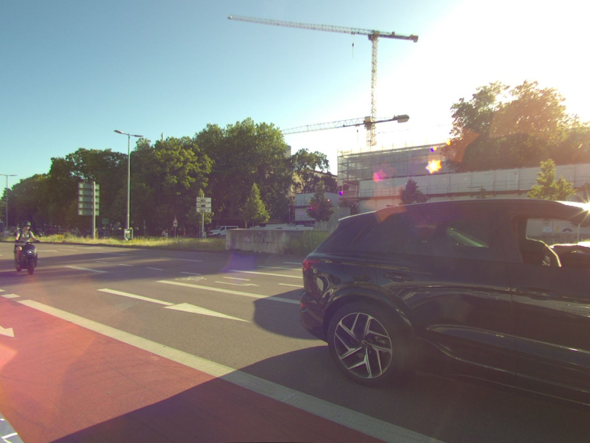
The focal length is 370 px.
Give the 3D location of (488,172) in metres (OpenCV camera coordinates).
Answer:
(22.95, -5.71, 45.55)

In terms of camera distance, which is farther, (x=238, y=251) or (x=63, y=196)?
(x=63, y=196)

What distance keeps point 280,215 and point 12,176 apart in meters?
46.8

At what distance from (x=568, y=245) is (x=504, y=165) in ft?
182

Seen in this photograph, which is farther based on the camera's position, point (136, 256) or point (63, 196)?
point (63, 196)

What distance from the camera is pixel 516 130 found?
163 feet

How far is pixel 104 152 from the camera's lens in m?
73.4

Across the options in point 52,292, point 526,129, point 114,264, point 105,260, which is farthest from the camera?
point 526,129

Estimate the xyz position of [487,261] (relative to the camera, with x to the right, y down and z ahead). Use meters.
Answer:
(1.50, 0.30, 2.98)

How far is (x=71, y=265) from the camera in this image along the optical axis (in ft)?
45.6

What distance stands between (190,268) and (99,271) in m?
3.03

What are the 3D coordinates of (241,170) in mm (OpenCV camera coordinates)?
(-10913, -10007, 73098)

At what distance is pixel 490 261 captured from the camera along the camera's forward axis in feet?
9.71

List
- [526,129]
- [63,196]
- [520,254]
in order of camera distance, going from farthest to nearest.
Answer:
[63,196] > [526,129] > [520,254]

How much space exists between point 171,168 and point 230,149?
17399 millimetres

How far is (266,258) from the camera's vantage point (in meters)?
16.0

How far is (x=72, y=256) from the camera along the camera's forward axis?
18332mm

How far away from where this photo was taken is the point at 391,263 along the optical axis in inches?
127

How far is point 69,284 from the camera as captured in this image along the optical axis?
928cm

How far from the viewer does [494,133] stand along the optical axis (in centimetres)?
5217

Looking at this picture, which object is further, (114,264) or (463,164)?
(463,164)

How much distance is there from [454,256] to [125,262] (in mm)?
14711

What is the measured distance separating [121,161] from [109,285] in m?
75.8
